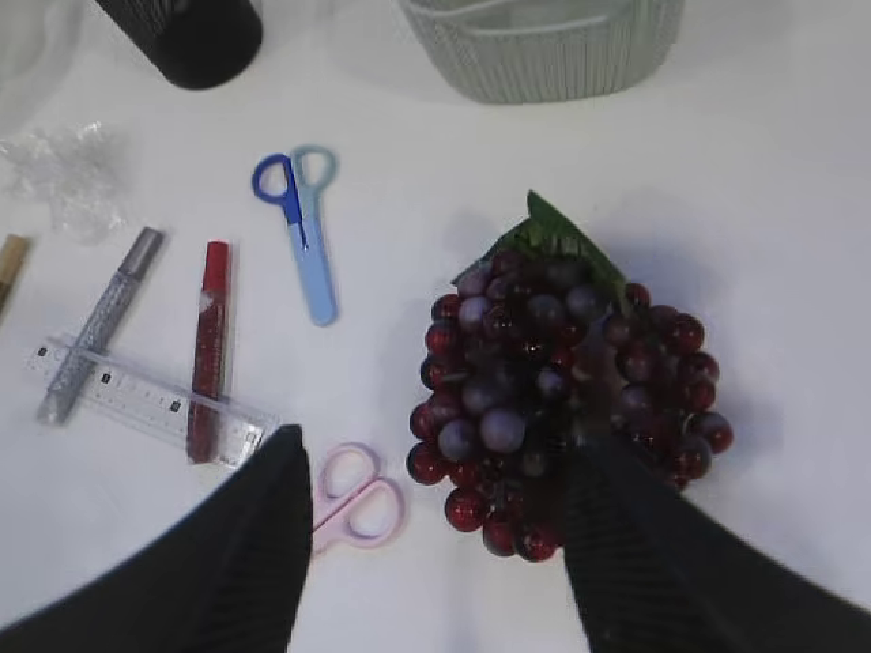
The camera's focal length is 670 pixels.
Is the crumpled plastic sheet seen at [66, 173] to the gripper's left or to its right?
I'd say left.

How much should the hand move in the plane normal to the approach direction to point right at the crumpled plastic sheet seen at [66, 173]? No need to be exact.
To center the crumpled plastic sheet seen at [66, 173] on the tool axis, the gripper moves 24 centimeters to the left and 4 centimeters down.

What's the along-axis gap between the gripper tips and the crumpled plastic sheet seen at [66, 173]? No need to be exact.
The crumpled plastic sheet seen at [66, 173] is 37 centimeters ahead.

